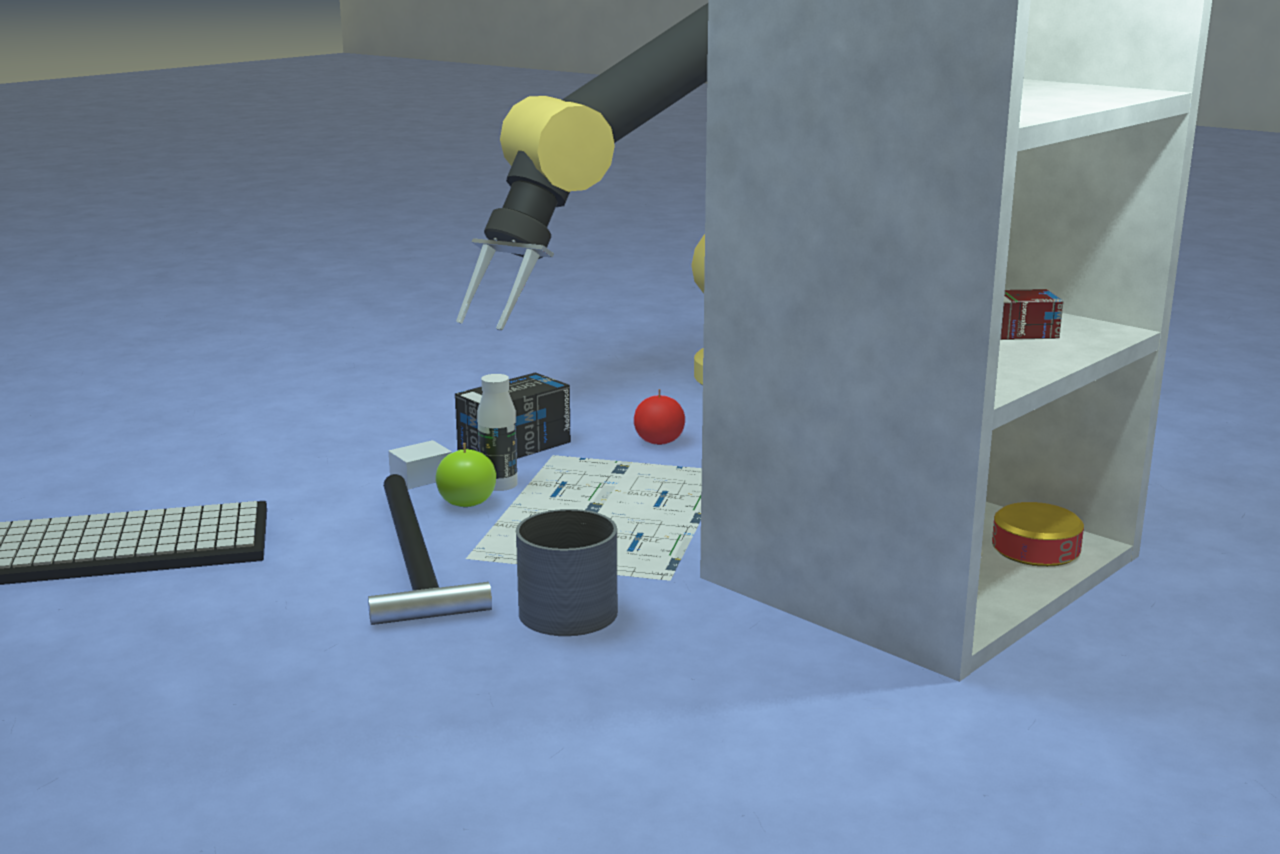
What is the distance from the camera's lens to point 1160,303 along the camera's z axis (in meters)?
1.314

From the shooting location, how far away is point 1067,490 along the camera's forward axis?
143.1 centimetres

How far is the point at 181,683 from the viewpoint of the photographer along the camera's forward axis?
46.49 inches

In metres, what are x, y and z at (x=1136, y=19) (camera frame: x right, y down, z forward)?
(0.446, -0.366, 1.264)

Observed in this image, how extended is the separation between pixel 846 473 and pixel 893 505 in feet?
0.169

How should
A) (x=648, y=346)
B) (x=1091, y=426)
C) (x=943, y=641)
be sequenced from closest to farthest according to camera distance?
1. (x=943, y=641)
2. (x=1091, y=426)
3. (x=648, y=346)

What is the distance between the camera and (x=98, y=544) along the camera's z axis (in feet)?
4.625

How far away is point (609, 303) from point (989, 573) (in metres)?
1.129

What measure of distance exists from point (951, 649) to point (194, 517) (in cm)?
78.4

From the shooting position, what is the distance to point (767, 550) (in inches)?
51.07

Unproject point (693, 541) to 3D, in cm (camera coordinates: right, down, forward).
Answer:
(5.5, 11.8, 144.9)

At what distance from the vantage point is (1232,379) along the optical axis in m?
1.954

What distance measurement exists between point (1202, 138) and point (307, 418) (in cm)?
317.4

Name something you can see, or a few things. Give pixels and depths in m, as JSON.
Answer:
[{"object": "keyboard", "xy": [132, 542], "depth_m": 1.407}]

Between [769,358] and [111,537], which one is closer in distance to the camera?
[769,358]

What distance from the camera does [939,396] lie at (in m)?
1.125

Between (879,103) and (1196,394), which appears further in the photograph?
(1196,394)

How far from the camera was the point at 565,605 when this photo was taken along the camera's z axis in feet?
4.091
